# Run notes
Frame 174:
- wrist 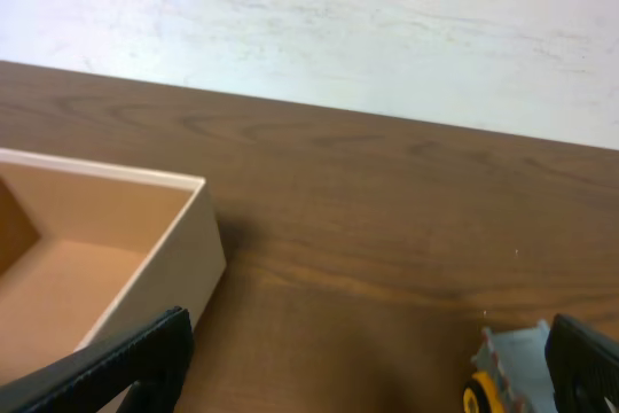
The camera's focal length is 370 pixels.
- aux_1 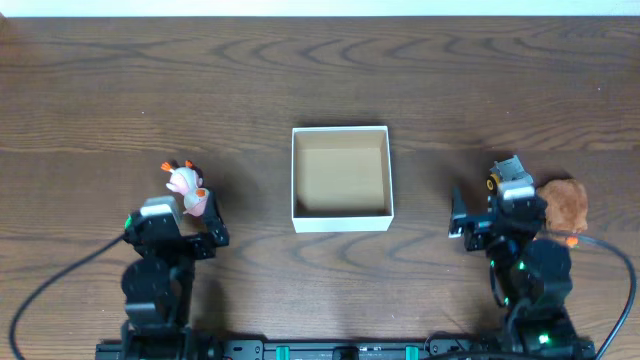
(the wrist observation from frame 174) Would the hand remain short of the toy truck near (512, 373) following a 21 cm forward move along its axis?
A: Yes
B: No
B
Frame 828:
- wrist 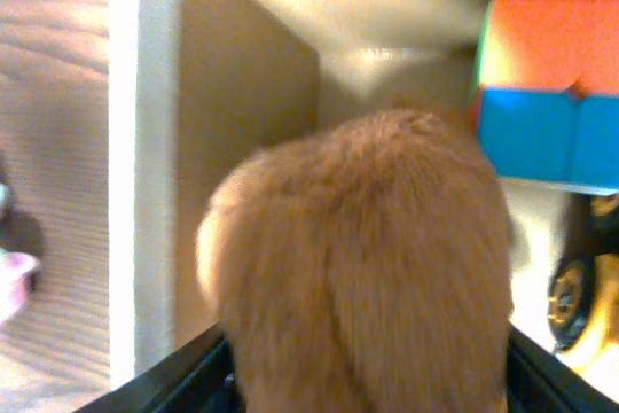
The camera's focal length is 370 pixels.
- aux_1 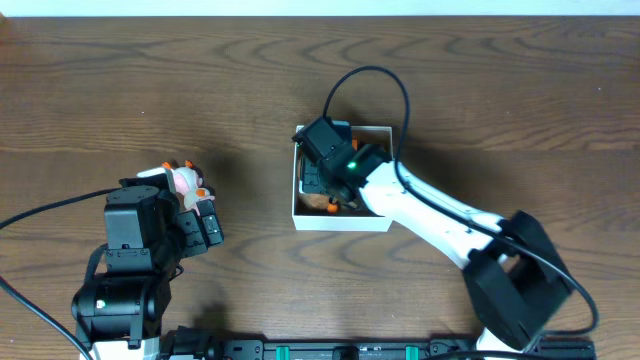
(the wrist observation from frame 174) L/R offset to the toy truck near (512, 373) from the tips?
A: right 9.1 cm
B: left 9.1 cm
A
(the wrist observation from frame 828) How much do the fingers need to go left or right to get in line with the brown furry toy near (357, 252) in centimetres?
left 0.1 cm
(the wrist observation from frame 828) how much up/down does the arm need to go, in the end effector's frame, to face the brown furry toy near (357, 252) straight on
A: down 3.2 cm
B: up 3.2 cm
B
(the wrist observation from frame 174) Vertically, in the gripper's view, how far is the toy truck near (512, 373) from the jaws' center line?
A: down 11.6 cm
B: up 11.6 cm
A
